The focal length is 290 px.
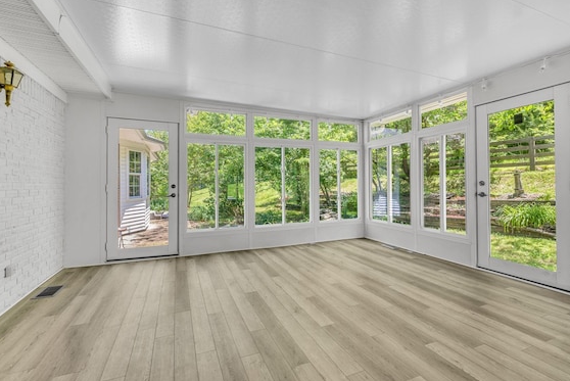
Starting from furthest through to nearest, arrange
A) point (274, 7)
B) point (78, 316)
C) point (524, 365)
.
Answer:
point (78, 316) → point (274, 7) → point (524, 365)

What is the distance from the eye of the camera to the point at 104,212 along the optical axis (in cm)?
455

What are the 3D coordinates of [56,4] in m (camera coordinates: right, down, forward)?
(-1.80, -1.48, 2.32)

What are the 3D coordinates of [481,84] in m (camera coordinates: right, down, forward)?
(2.70, -1.46, 3.78)

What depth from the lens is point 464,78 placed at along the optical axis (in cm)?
380

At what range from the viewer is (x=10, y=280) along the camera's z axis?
120 inches

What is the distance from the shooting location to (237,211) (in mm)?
5321

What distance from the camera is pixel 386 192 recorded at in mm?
5789

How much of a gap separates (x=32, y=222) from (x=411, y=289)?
171 inches

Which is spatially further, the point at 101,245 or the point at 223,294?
the point at 101,245

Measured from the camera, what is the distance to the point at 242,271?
4.08m

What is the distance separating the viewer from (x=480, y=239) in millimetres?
3922

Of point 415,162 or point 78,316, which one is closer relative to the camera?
point 78,316

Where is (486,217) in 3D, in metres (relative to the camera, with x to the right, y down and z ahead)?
(2.77, 0.36, 3.84)

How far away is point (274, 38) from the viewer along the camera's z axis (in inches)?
110

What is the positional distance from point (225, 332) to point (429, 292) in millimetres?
2188

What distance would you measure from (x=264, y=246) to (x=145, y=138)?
2.76m

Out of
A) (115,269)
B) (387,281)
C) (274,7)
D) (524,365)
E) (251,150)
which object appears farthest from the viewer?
(251,150)

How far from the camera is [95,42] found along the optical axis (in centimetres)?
295

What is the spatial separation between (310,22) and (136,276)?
12.2 feet

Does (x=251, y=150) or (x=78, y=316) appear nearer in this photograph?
(x=78, y=316)

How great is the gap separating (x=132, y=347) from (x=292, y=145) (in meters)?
4.20

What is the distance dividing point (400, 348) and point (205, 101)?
4.51m
